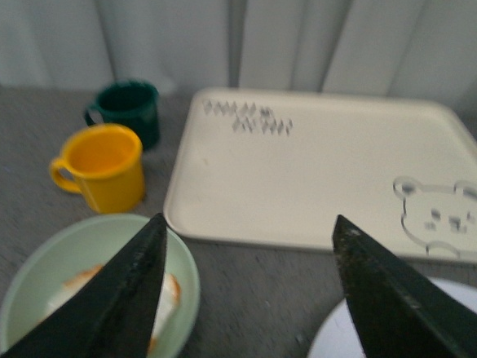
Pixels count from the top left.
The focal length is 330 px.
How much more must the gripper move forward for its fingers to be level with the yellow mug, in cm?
23.6 cm.
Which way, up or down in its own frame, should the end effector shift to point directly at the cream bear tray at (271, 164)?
Down.
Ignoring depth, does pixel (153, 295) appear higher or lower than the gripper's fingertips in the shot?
Lower.
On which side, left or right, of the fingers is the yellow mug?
Left.
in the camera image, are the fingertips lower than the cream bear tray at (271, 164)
Yes.
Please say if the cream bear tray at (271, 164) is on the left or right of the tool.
Right.
